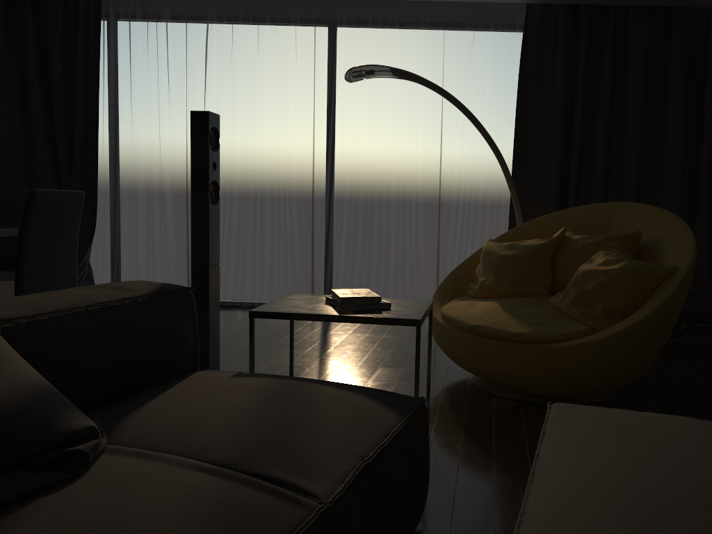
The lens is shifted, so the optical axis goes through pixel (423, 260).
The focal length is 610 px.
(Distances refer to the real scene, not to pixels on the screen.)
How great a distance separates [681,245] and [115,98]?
4.72 metres

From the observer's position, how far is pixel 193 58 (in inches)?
205

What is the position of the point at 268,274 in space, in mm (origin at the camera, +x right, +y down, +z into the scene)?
(-1363, 124, 5371)

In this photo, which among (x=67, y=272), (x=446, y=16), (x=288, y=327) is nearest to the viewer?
(x=67, y=272)

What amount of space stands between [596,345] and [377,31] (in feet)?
11.8

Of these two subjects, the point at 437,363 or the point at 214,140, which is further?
the point at 437,363

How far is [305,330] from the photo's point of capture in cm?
451

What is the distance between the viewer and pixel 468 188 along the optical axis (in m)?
5.27

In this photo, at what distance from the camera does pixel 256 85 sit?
207 inches

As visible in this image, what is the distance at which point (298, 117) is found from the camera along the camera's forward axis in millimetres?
5216

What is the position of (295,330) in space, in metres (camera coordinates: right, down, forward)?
(-0.94, 0.51, 4.50)

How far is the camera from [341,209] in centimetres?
529

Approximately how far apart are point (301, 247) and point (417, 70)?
1.81m

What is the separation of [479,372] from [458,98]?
2932 mm

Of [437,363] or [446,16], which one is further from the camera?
[446,16]

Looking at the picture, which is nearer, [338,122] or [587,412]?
[587,412]

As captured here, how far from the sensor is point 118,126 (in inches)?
207

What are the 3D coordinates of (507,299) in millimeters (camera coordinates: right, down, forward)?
(458, 210, 3339)

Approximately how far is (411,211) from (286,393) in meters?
3.81

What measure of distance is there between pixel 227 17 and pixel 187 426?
4.69 meters

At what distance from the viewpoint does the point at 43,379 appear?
1221 mm

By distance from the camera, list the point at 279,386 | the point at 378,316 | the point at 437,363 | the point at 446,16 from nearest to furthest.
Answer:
the point at 279,386 < the point at 378,316 < the point at 437,363 < the point at 446,16

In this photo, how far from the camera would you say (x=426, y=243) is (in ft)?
17.5
